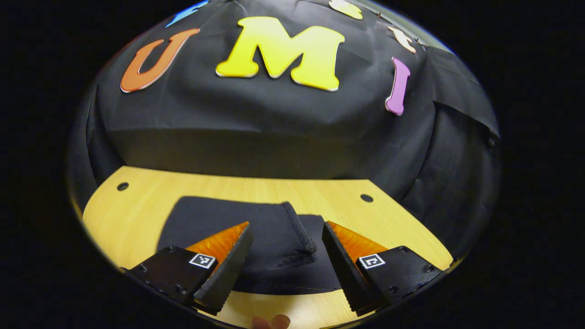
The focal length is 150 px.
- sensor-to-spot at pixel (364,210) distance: 40 cm
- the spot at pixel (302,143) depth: 44 cm
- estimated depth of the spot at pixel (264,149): 42 cm
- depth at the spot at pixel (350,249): 8 cm
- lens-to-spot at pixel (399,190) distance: 73 cm
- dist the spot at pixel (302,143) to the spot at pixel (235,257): 39 cm
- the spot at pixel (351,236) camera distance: 10 cm
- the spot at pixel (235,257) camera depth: 8 cm
